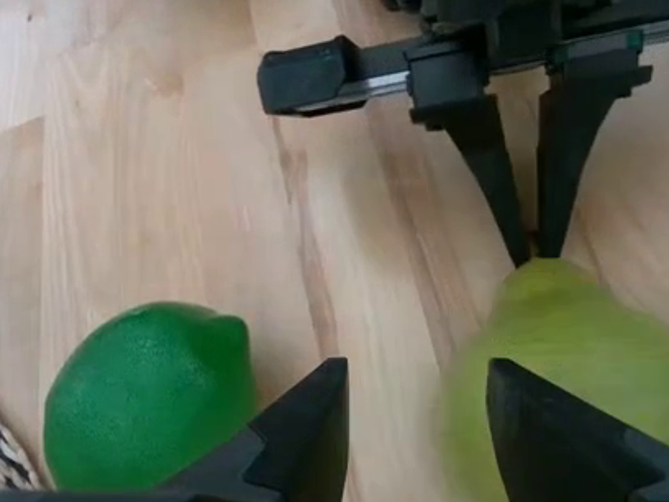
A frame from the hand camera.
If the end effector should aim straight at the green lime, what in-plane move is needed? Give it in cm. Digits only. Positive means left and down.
[8.1, 3.4]
